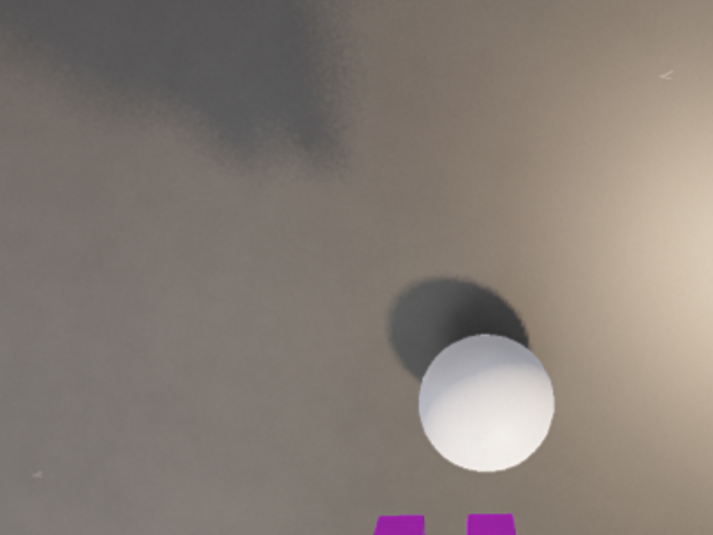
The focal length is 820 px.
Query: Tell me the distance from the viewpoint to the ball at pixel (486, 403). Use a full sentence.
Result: From the viewpoint of this photo, the ball at pixel (486, 403) is 21.9 centimetres away.
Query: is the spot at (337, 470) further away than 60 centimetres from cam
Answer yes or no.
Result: No
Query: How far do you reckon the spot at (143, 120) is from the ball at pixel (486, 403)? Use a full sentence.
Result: The actual distance between the spot at (143, 120) and the ball at pixel (486, 403) is close to 12.3 centimetres.
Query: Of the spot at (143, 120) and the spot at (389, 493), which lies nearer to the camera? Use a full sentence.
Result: Comparing how far the spot at (143, 120) and the spot at (389, 493) are from the camera, the nearer is the spot at (143, 120).
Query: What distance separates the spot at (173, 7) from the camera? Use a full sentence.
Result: The z-distance from the camera to the spot at (173, 7) is 22.3 centimetres.
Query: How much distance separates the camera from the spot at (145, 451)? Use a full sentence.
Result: Relative to the camera, the spot at (145, 451) sits at a depth of 29.3 centimetres.
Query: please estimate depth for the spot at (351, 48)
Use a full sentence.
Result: The camera is separated from the spot at (351, 48) by 21.9 centimetres.
